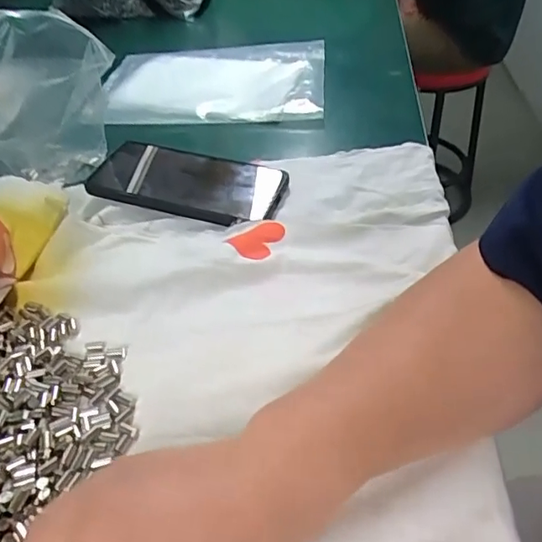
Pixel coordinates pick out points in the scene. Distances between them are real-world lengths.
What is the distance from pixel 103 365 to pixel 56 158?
258mm

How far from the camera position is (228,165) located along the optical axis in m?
0.47

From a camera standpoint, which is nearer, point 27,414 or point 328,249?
point 27,414

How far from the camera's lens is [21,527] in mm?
258

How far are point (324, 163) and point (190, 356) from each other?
0.24m

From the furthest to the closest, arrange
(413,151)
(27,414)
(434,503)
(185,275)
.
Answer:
(413,151)
(185,275)
(27,414)
(434,503)

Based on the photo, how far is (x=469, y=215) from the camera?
1.61 m

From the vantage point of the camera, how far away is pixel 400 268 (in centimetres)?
38.2

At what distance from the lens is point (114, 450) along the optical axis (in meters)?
0.29

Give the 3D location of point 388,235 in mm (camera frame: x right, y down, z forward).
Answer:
(89, -27, 414)

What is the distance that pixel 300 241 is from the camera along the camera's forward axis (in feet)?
1.35

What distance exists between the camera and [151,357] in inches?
13.50

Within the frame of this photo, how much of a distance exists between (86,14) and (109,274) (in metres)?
0.59

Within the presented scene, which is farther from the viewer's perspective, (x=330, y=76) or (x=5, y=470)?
(x=330, y=76)

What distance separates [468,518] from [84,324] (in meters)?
0.26

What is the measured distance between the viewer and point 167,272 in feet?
1.28

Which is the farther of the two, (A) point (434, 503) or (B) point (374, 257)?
(B) point (374, 257)

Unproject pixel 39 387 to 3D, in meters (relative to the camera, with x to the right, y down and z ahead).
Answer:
(-0.135, 0.068, 0.318)

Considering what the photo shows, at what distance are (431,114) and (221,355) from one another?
1.29 m

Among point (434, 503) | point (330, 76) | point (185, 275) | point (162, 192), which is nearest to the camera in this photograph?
point (434, 503)

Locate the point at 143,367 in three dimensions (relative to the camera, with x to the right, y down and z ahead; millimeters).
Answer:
(-79, 59, 337)

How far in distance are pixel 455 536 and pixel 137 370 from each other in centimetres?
19.6

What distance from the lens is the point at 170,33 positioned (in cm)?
80.4
